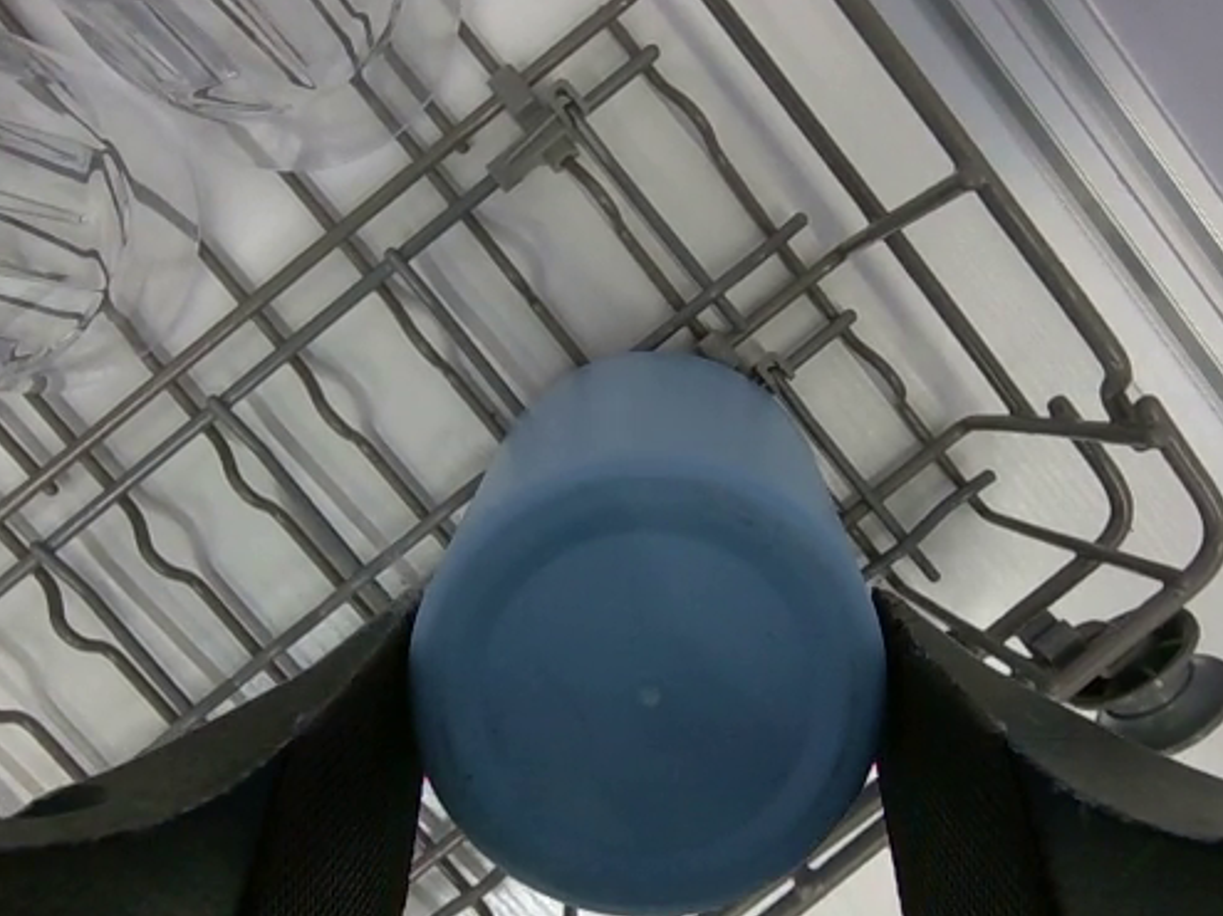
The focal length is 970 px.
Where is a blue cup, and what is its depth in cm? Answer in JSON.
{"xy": [649, 642], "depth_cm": 11.8}
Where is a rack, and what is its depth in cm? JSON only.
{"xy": [50, 518], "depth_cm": 24.9}
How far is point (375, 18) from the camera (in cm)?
20.6
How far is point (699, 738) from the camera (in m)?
0.121
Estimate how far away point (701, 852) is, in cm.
12.4
